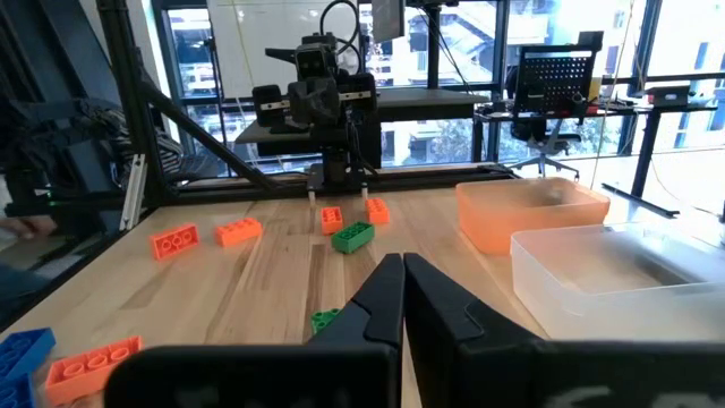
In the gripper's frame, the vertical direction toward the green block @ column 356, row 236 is down.
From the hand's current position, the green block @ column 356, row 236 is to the left.
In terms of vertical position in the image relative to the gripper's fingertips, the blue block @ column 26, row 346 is further down.
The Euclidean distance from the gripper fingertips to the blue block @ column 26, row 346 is 396 millimetres.
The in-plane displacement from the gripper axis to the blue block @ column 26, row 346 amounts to 316 millimetres left and 175 millimetres down.
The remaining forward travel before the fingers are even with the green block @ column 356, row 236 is 376 millimetres.
